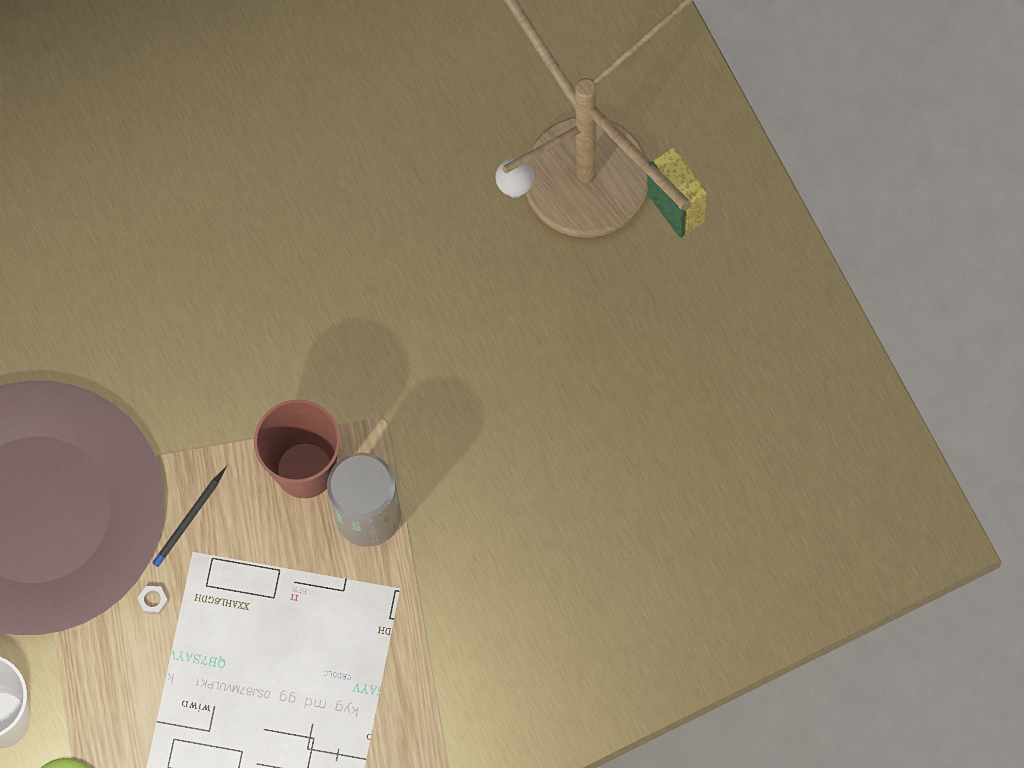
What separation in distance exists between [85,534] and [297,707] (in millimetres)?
276

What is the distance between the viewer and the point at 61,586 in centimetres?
382.5

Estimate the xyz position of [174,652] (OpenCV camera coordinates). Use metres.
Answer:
(-0.333, 0.265, 3.811)

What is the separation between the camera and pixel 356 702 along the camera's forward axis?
379.3 cm

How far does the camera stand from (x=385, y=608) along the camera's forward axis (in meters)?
3.818

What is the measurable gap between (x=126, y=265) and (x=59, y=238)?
7.5 cm

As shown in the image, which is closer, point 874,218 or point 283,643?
point 283,643

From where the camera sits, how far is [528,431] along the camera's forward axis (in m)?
3.868

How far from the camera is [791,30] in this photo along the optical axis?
15.529ft

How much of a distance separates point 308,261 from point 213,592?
35.6 cm

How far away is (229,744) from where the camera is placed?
3.784 meters

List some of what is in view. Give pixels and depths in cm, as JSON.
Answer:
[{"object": "bulb", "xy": [515, 179], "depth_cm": 376.0}, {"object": "pen", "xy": [187, 520], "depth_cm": 384.0}]

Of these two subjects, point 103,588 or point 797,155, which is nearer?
point 103,588

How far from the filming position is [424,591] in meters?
3.825

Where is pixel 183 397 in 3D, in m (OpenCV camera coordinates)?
(-0.330, 0.014, 3.886)

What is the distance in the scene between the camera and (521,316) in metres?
3.902

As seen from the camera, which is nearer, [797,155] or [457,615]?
[457,615]

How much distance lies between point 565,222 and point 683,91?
19.0 centimetres
